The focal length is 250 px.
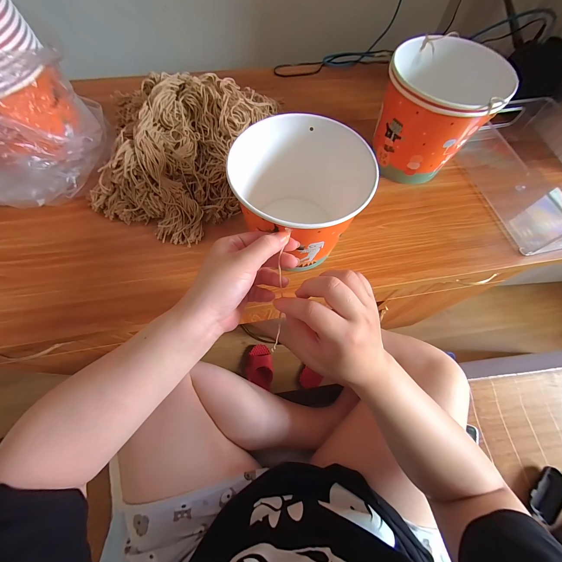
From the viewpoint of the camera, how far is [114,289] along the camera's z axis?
0.358 metres

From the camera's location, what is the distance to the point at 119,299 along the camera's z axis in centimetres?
35.5

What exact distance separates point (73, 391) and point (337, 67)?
0.760 meters

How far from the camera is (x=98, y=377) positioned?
230 millimetres

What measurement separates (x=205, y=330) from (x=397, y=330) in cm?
104.7

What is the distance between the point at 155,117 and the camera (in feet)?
1.240

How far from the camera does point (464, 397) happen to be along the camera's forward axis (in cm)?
43.7

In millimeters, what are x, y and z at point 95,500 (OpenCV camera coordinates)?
(-370, 438, 507)

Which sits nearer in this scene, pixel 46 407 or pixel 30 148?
pixel 46 407

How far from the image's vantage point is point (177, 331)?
22.4 centimetres

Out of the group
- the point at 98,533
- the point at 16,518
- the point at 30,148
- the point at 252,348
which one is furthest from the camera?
the point at 252,348

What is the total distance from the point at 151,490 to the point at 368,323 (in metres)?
0.460

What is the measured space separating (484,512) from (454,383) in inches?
8.07

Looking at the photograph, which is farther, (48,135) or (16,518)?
(48,135)

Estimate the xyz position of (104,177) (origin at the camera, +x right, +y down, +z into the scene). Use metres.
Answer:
(-0.261, -0.153, 0.376)

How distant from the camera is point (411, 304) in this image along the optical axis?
0.649m

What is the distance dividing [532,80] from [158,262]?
751 millimetres

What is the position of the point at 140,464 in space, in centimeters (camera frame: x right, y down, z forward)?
(-23.1, 30.3, 41.9)

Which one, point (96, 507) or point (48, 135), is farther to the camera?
point (96, 507)

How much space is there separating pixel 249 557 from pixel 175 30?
1021mm

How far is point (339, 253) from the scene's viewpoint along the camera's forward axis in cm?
39.3

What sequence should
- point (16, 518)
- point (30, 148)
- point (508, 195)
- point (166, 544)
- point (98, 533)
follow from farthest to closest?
1. point (98, 533)
2. point (508, 195)
3. point (166, 544)
4. point (30, 148)
5. point (16, 518)

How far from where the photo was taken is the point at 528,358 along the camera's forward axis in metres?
0.715
